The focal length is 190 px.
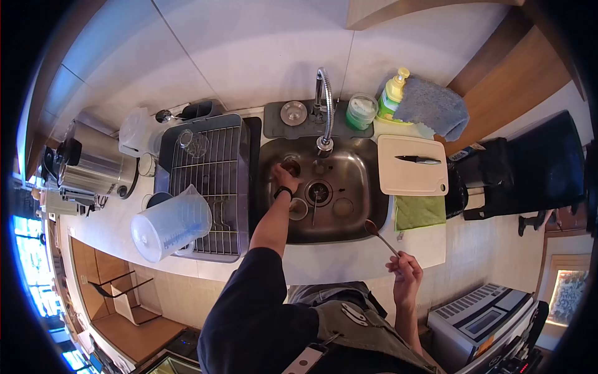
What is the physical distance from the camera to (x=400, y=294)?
1.224 ft

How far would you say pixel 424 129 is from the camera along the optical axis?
61.4cm

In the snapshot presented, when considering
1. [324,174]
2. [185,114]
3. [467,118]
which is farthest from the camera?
[324,174]

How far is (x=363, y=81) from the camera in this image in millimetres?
502

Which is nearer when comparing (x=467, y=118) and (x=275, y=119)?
(x=467, y=118)

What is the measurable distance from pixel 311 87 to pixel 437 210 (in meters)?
0.595

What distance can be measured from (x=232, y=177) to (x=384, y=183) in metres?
0.470

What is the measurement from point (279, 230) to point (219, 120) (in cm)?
43.0

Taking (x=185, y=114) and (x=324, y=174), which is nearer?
(x=185, y=114)

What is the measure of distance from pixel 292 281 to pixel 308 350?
0.389 m

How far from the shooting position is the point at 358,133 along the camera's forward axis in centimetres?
60.0

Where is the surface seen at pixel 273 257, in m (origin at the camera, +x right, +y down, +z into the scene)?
(-0.067, 0.139, 0.364)

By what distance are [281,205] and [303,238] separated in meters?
0.389

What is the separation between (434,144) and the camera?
0.581 m

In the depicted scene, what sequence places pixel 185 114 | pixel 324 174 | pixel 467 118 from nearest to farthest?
1. pixel 467 118
2. pixel 185 114
3. pixel 324 174

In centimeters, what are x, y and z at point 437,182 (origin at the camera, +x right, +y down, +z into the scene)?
(46.6, -2.0, 56.8)

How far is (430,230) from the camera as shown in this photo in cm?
55.2

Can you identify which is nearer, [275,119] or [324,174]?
[275,119]

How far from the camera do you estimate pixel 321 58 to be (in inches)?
16.15

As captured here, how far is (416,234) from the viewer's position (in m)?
0.549

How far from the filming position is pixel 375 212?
0.747 m

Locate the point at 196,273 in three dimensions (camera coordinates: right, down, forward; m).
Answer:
(-0.390, 0.300, 0.551)

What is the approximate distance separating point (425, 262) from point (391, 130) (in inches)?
18.82
